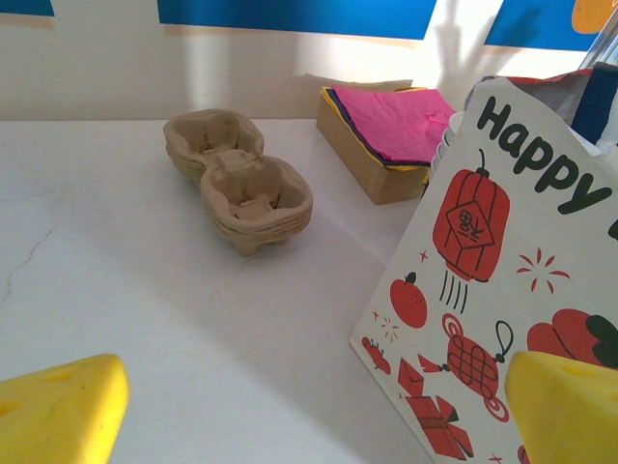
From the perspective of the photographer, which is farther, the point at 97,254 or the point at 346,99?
the point at 346,99

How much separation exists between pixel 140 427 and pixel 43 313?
141mm

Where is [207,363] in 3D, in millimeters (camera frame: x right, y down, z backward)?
(-88, 114, -325)

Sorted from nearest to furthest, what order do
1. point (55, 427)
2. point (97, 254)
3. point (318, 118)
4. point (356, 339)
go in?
point (55, 427), point (356, 339), point (97, 254), point (318, 118)

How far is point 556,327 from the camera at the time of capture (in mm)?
172

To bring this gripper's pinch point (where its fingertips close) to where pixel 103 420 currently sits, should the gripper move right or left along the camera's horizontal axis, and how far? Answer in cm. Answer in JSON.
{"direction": "left", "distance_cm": 4.8}

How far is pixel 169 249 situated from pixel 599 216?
1.213 feet

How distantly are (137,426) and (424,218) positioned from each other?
0.258m

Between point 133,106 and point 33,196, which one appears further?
point 133,106

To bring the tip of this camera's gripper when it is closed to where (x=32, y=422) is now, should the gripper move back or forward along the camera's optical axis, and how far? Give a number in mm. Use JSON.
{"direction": "back", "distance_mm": 29}

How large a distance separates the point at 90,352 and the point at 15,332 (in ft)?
0.220

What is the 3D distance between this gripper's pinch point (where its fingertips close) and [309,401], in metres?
0.247

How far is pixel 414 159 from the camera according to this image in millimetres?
476

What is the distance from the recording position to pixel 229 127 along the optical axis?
0.489 metres

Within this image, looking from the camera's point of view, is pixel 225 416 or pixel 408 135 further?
pixel 408 135

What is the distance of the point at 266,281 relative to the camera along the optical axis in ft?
1.299

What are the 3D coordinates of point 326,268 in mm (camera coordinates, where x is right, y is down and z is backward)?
(19, 41, -421)

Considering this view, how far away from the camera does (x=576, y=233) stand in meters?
0.155

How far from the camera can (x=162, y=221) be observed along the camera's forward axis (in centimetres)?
43.2

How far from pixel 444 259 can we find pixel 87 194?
0.410m

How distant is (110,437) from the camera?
8.8 centimetres

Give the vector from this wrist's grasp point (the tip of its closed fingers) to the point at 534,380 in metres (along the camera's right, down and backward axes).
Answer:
(0.048, -0.002, 0.011)

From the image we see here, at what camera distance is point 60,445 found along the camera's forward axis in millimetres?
72

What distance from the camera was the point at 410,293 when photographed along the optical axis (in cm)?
26.2

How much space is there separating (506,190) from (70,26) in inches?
22.13

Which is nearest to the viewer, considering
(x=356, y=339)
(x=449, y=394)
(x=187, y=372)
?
(x=449, y=394)

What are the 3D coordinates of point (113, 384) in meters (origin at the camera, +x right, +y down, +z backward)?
(-0.046, 0.036, -0.089)
